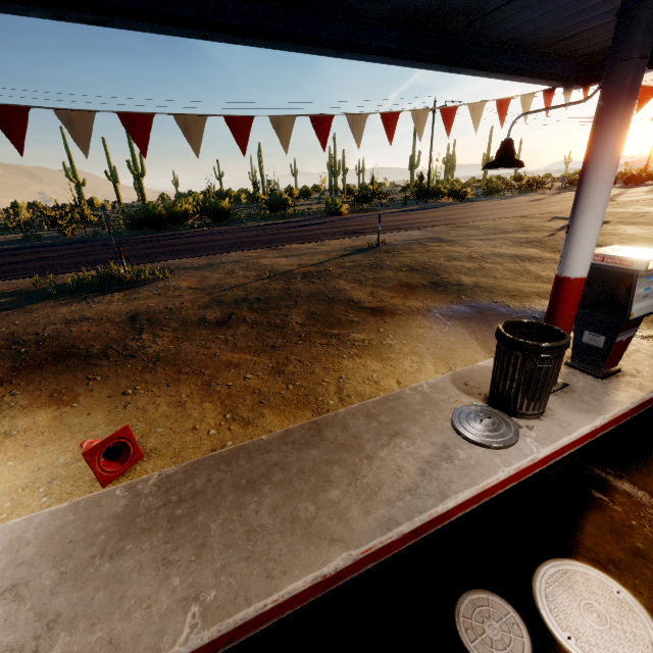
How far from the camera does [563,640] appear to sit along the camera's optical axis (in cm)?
196

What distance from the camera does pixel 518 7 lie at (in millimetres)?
3639

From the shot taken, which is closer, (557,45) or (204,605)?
(204,605)

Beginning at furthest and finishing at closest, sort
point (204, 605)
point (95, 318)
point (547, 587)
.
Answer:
point (95, 318) > point (547, 587) > point (204, 605)

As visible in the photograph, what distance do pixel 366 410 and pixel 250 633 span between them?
2138 mm

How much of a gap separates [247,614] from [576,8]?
653 cm

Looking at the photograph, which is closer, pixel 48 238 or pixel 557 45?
pixel 557 45

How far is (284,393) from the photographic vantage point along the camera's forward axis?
4344 millimetres

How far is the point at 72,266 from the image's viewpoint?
428 inches

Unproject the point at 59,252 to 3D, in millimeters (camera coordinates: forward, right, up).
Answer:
(13820, -11294, 3131)

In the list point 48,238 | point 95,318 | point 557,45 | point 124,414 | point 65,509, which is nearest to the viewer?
point 65,509

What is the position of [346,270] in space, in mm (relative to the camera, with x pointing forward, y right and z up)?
(9328, 568, 1589)

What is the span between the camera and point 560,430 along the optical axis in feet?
10.9

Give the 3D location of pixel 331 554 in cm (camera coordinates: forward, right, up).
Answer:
(227, 3, -159)

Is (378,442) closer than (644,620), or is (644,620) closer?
(644,620)

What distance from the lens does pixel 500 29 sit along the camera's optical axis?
4.14 meters

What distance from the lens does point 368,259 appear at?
10.5m

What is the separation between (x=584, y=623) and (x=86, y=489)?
3996mm

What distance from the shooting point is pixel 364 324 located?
6.20 meters

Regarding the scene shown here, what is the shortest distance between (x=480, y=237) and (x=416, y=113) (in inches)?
397

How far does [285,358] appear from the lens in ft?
16.9

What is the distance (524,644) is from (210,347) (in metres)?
5.04

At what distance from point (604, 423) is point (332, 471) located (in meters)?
2.93
